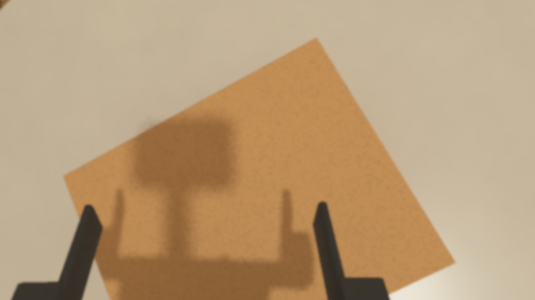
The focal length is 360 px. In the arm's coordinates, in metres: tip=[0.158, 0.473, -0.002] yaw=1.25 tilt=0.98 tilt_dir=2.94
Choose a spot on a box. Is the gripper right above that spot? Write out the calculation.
Box: at (249, 210)
Going straight down, the gripper lands at: (230, 217)
Gap right in the picture ≈ 0.010 m
Gap up in the picture ≈ 0.003 m
Picture right, in the arm's axes = (cos(yaw), sin(yaw)) = (cos(1.25), sin(1.25)) = (0.315, 0.949)
Picture up, in the arm's axes = (-sin(yaw), cos(yaw)) = (-0.949, 0.315)
Move = gap right × picture right + gap up × picture up = 0.010 × (0.315, 0.949) + 0.003 × (-0.949, 0.315) = (0.000, 0.010) m
New position = tip + move = (0.158, 0.473) + (0.000, 0.010) = (0.158, 0.483) m
Distance to move = √(0.000² + 0.010²) = 0.010 m
Lined up (within 0.02 m)? 0.010 < 0.02, so yes
